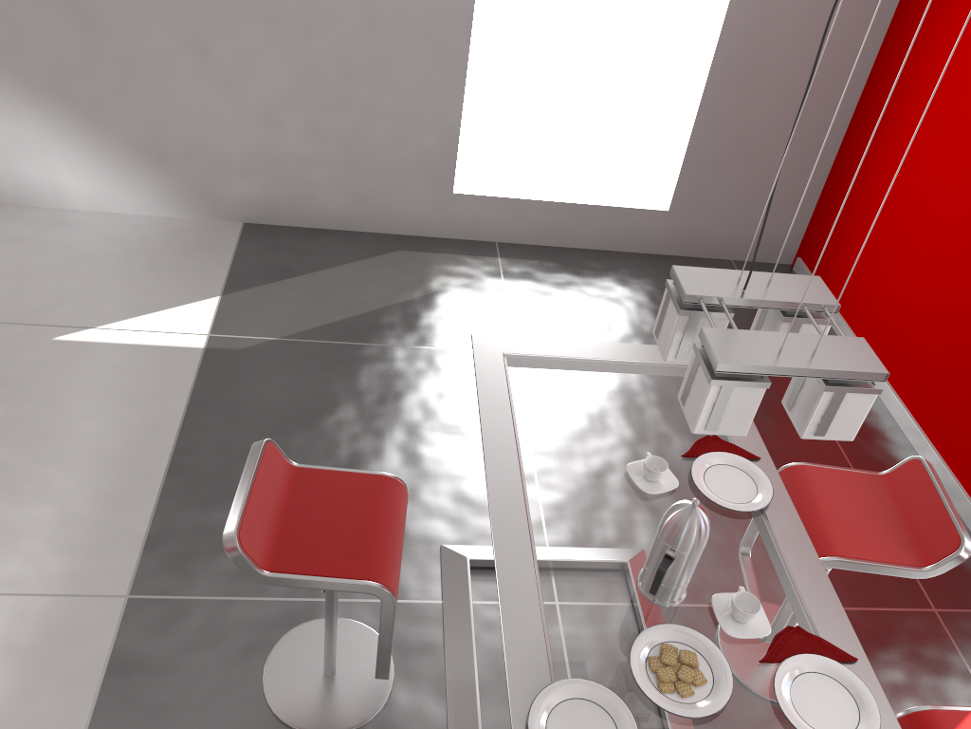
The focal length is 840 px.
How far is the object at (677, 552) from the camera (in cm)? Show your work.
Opposite edges: (696, 498), (655, 603)
Physical size ≈ 24.3 cm
Size in pixels = √((696 - 655)² + (603 - 498)²) = 113 px
Distance = focal length × physical size / size in pixels = 840 × 24.3 / 113 = 180.6 cm
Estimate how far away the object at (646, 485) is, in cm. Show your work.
Opposite edges: (626, 468), (678, 486)
Physical size ≈ 14.3 cm
Size in pixels = √((678 - 626)² + (486 - 468)²) = 55 px
Distance = focal length × physical size / size in pixels = 840 × 14.3 / 55 = 218.4 cm
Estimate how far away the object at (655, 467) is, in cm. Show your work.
Opposite edges: (650, 453), (650, 482)
Physical size ≈ 7.5 cm
Size in pixels = 482 - 453 = 29 px
Distance = focal length × physical size / size in pixels = 840 × 7.5 / 29 = 217.2 cm
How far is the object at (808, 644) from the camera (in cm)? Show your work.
Opposite edges: (760, 659), (858, 659)
Physical size ≈ 21.1 cm
Size in pixels = 858 - 760 = 98 px
Distance = focal length × physical size / size in pixels = 840 × 21.1 / 98 = 180.9 cm
